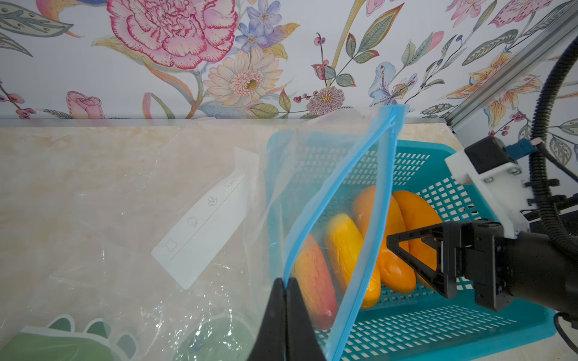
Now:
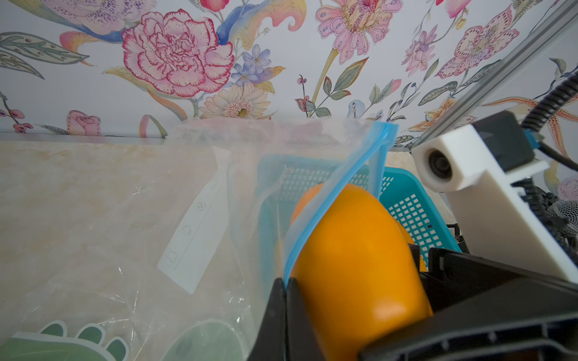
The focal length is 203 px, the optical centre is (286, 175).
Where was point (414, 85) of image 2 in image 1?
[459, 38]
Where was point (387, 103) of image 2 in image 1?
[423, 64]
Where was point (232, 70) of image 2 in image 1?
[236, 32]
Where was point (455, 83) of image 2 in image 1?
[515, 32]
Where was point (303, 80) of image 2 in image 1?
[322, 40]
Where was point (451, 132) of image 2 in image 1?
moved
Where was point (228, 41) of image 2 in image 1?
out of view
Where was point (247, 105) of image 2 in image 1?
[257, 75]
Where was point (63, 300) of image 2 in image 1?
[70, 293]
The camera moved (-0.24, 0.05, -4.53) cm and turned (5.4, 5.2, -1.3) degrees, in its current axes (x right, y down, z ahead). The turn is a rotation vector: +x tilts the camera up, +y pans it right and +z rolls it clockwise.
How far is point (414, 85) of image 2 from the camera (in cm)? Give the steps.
In image 1: (459, 38)
Lens distortion: small, but non-square pixels can throw off triangulation
Estimated depth ≈ 50.5 cm
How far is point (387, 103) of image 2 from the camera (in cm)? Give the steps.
In image 1: (423, 64)
Lens distortion: small, but non-square pixels can throw off triangulation
Estimated depth ≈ 52.9 cm
